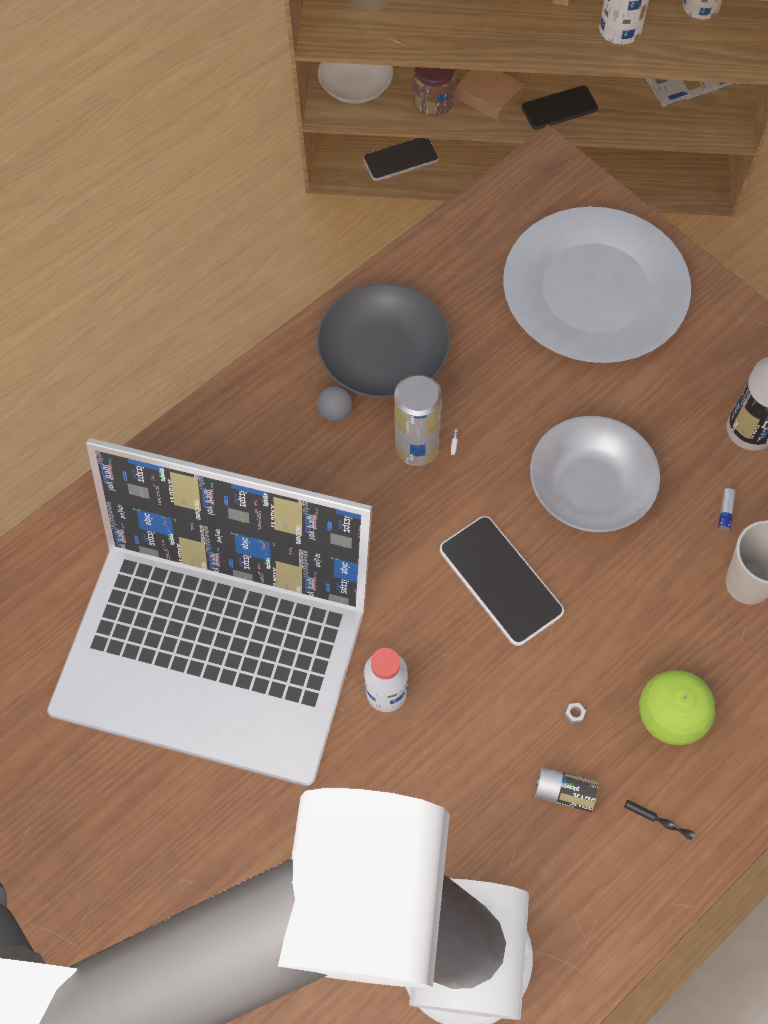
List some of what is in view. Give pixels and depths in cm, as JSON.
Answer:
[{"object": "can", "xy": [417, 419], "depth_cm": 134.2}, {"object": "bowl", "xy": [382, 338], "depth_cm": 152.4}]

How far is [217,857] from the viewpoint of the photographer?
4.168ft

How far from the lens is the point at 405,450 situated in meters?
1.420

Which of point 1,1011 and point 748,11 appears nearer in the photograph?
point 1,1011

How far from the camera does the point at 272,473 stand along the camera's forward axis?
1.453 m

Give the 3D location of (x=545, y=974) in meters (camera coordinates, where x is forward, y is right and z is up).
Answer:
(1.219, 0.163, -0.467)

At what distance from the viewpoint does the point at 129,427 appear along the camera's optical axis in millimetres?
2322

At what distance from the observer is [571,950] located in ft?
4.029

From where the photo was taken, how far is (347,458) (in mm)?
1460

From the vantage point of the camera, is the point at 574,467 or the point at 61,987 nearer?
the point at 61,987

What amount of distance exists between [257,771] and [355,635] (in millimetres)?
184

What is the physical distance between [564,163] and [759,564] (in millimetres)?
618

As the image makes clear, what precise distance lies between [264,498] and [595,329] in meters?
0.525

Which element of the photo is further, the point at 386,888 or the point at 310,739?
the point at 310,739

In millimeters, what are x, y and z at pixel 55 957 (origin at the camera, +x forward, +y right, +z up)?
(1232, -335, -454)

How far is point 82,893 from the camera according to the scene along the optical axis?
1257 mm

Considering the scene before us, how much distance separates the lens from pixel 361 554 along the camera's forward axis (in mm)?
1280

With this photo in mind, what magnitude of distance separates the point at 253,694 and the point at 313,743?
0.285ft
